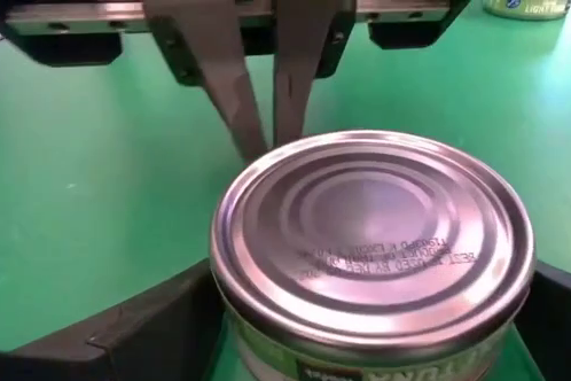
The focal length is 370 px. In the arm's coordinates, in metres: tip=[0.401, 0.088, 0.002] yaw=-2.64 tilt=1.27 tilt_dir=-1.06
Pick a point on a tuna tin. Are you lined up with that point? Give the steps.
Tuna tin: pixel (374, 257)
Spot straight below the gripper: (368, 270)
Error right in the picture ≈ 0.000 m
Error up in the picture ≈ -0.018 m (as if seen from straight overhead; perspective puts the point's pixel above the landing spot)
Picture right, in the arm's axes = (cos(yaw), sin(yaw)) = (cos(-2.64), sin(-2.64)) = (-0.877, -0.481)
Picture up, in the arm's axes = (-sin(yaw), cos(yaw)) = (0.481, -0.877)
Move = error right × picture right + error up × picture up = 0.000 × (-0.877, -0.481) + (-0.018) × (0.481, -0.877) = (-0.009, 0.016) m
Target = tip + move = (0.401, 0.088) + (-0.009, 0.016) = (0.392, 0.104) m
Distance to move = √((-0.009)² + 0.016²) = 0.018 m
Lined up (within 0.02 m)? 0.018 < 0.02, so yes
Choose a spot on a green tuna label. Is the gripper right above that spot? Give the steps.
Green tuna label: pixel (343, 380)
Spot straight below the gripper: (368, 270)
Error right in the picture ≈ -0.007 m
Error up in the picture ≈ -0.038 m
Picture right, in the arm's axes = (cos(yaw), sin(yaw)) = (cos(-2.64), sin(-2.64)) = (-0.877, -0.481)
Picture up, in the arm's axes = (-sin(yaw), cos(yaw)) = (0.481, -0.877)
Move = error right × picture right + error up × picture up = -0.007 × (-0.877, -0.481) + (-0.038) × (0.481, -0.877) = (-0.012, 0.037) m
Target = tip + move = (0.401, 0.088) + (-0.012, 0.037) = (0.389, 0.125) m
Distance to move = √((-0.012)² + 0.037²) = 0.039 m
Lined up (within 0.02 m)? 0.039 ≥ 0.02, so no
